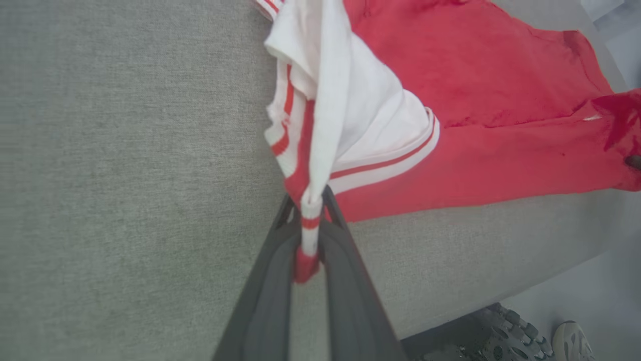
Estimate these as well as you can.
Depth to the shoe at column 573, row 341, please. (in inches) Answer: 25.5 inches
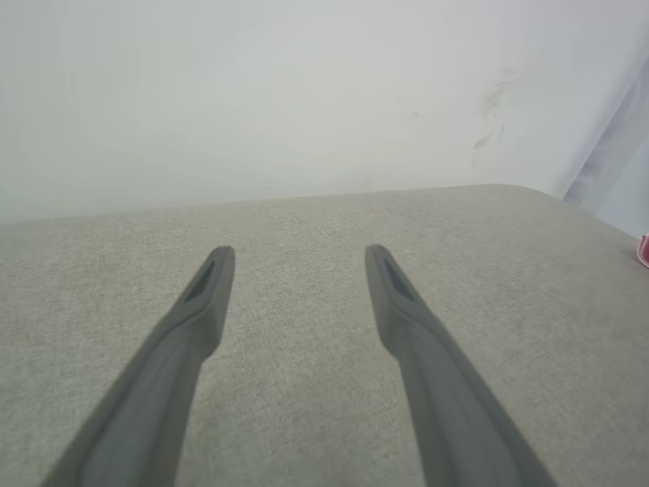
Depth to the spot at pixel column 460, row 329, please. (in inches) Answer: 9.3 inches
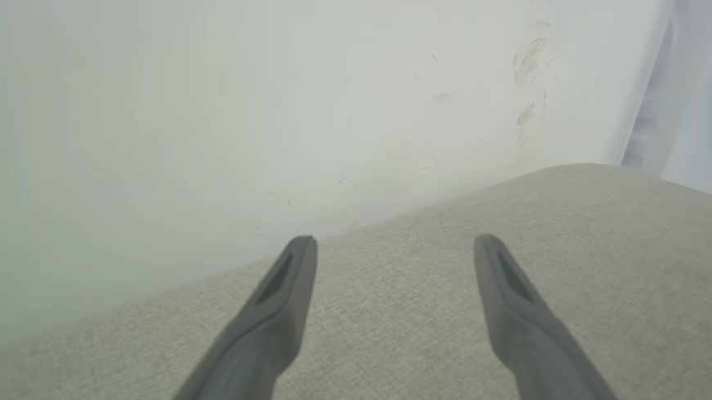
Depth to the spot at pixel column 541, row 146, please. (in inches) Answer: 28.2 inches
